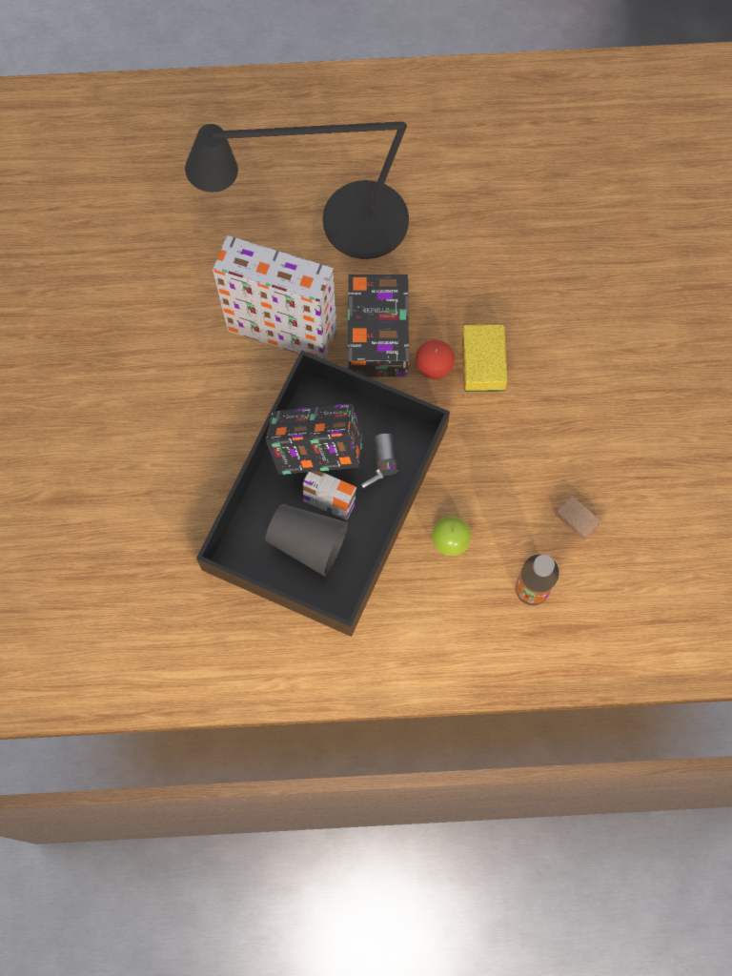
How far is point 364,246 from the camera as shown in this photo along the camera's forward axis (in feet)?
7.436

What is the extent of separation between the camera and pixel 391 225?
7.476ft

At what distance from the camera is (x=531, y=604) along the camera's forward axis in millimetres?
2088

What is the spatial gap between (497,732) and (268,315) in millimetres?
1073

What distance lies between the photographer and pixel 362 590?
209.8 cm

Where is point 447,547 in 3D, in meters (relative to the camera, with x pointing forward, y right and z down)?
(2.073, 0.127, 0.093)

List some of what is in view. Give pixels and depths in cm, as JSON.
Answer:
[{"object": "battery", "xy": [385, 454], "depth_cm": 213.3}, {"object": "box", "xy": [329, 494], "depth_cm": 207.0}]

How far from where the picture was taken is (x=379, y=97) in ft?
7.799

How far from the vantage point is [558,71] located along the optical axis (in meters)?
2.392

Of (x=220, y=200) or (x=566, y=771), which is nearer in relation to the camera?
(x=566, y=771)

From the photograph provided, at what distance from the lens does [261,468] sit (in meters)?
2.161

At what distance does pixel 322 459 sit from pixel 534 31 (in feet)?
5.464

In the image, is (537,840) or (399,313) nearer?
(399,313)

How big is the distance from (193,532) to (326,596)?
23.7 cm

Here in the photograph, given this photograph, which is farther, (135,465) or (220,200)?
(220,200)

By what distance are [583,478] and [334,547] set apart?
419 mm

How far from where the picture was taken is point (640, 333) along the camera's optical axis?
87.97 inches

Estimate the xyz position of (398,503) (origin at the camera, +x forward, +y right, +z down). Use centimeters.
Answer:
(214.2, 5.3, 2.5)
